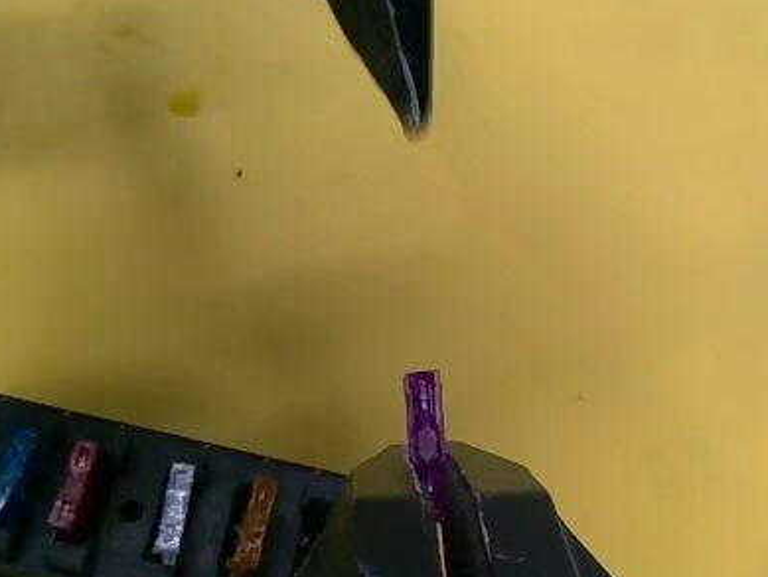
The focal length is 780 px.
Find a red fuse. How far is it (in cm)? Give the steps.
Location: (70, 516)
Endpoints: (62, 537), (95, 444)
Size in the image = √((95 − 62)² + (537 − 444)²) = 99 px
Physical size ≈ 1.8 cm
Distance from the camera = focal length × physical size / size in the image = 780 × 1.8 / 99 = 14.2 cm
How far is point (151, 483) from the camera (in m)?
0.15
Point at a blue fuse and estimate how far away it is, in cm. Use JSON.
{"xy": [4, 496], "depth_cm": 14.1}
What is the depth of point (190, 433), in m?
0.19
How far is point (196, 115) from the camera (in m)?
0.23
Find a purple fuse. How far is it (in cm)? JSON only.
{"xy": [425, 415], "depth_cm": 9.5}
